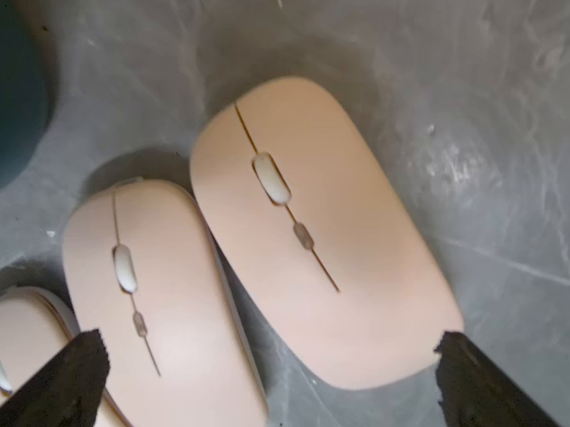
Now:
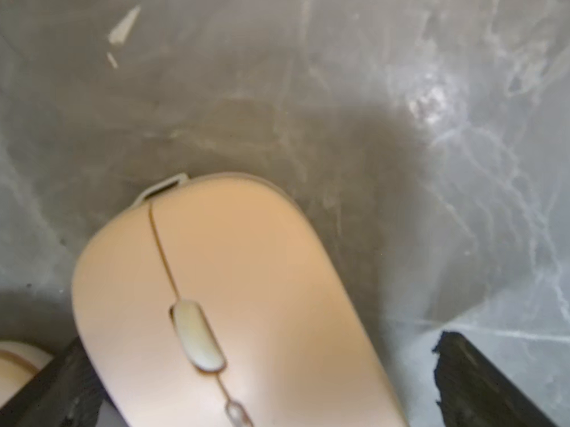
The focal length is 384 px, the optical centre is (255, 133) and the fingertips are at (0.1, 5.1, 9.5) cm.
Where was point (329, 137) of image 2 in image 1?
[407, 78]
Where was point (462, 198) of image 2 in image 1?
[495, 141]
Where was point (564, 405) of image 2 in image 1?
[558, 348]
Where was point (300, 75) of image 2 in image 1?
[396, 31]
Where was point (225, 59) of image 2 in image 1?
[351, 13]
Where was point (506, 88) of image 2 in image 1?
[533, 63]
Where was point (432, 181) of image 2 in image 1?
[475, 124]
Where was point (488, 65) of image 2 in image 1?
[523, 44]
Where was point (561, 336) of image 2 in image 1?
[560, 278]
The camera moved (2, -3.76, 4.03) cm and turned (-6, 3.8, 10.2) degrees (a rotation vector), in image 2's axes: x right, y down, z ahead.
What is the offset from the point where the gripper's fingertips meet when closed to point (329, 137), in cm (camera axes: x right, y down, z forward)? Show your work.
Match in image 1: (407, 78)
Lens distortion: small
With the camera's turn undone = (407, 78) rotated by (6, -3.8, -10.2) degrees = (366, 14)
Disparity in y = 14 - 137 = -123 px
Pixels from centre = 14 - 133 = -119 px
Depth = (focal length × move down - pixels from centre × move ahead) / disparity = (384 × (-3.76) - (-119) × 4.03) / (-123) = (-1443.84 - (-479.57)) / (-123) = -964.27 / (-123) = 7.8 cm
Right of the camera = (x - centre x) × depth / focal length = (329 - 255) × 7.8 / 384 = 1.5 cm
Down from the camera = (y - centre y) × depth / focal length = (137 - 133) × 7.8 / 384 = 0.1 cm
From the fingertips = (right, down, depth) - fingertips = (1.5, 0.1, 7.8) - (0.1, 5.1, 9.5) = (1.4, -5.0, -1.7) cm
Between the fingers? no
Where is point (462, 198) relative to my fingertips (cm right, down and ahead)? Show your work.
Match in image 1: (495, 141)
Lens distortion: small
With the camera's turn undone = (495, 141) rotated by (6, -3.8, -10.2) degrees = (457, 62)
Disparity in y = 62 - 198 = -136 px
Pixels from centre = 62 - 133 = -71 px
Depth = (focal length × move down - pixels from centre × move ahead) / disparity = (384 × (-3.76) - (-71) × 4.03) / (-136) = (-1443.84 - (-286.13)) / (-136) = -1157.71 / (-136) = 8.5 cm
Right of the camera = (x - centre x) × depth / focal length = (462 - 255) × 8.5 / 384 = 4.6 cm
Down from the camera = (y - centre y) × depth / focal length = (198 - 133) × 8.5 / 384 = 1.4 cm
From the fingertips = (right, down, depth) - fingertips = (4.6, 1.4, 8.5) - (0.1, 5.1, 9.5) = (4.5, -3.7, -1.0) cm
Between the fingers? no
